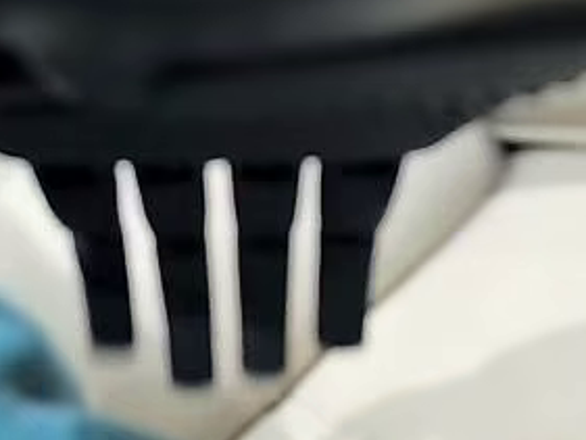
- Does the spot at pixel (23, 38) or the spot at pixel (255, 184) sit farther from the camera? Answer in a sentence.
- The spot at pixel (255, 184) is the more distant one.
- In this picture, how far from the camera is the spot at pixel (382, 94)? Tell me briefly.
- Roughly 6.7 centimetres.
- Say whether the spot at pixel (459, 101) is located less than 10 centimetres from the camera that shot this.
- Yes.
